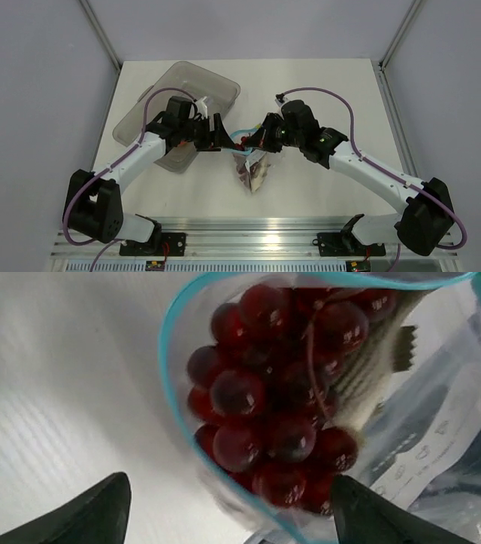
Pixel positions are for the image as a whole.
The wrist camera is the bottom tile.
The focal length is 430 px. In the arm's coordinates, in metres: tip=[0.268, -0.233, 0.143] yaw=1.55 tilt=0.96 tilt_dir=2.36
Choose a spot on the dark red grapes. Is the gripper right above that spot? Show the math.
Dark red grapes: at (275, 411)
Going straight down, the gripper lands at: (68, 420)
Offset right in the picture: about 0.025 m
Offset up in the picture: about 0.022 m
Picture right, in the arm's axes = (cos(yaw), sin(yaw)) = (cos(1.55), sin(1.55)) = (0.021, 1.000)
Picture up, in the arm's axes = (-sin(yaw), cos(yaw)) = (-1.000, 0.021)
Move = offset right * picture right + offset up * picture up = 0.025 * (0.021, 1.000) + 0.022 * (-1.000, 0.021) = (-0.021, 0.025) m
Target = tip + move = (0.268, -0.233) + (-0.021, 0.025) = (0.247, -0.208) m
Distance to move = sqrt((-0.021)^2 + 0.025^2) = 0.033 m
Lined up (within 0.02 m)? 0.033 >= 0.02, so no
